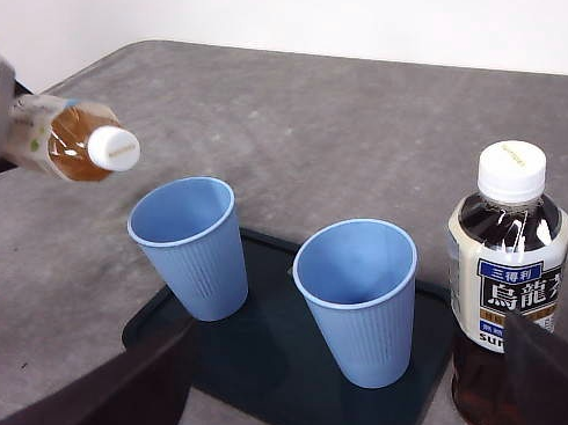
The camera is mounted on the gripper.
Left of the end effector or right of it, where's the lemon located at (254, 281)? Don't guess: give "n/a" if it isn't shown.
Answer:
n/a
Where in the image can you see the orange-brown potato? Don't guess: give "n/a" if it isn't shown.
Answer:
n/a
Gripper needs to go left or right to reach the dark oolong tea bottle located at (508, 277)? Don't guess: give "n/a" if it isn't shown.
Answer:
right
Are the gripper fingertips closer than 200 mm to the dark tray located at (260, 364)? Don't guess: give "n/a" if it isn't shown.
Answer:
No.
